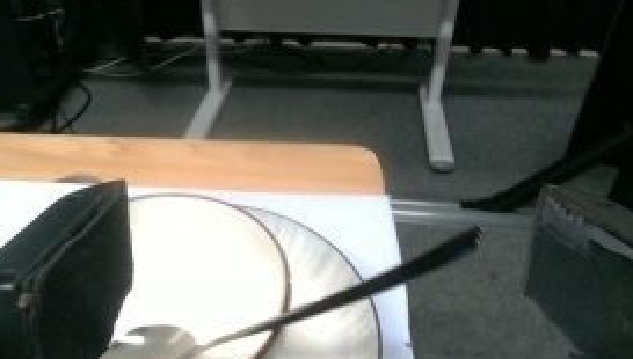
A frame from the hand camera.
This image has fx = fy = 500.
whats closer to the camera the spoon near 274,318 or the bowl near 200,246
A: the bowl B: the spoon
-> B
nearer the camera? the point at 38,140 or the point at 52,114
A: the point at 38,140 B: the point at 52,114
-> A
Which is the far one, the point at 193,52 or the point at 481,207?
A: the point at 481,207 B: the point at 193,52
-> B
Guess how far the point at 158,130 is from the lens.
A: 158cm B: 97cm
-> A
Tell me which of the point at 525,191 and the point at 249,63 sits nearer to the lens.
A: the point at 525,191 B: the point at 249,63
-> A
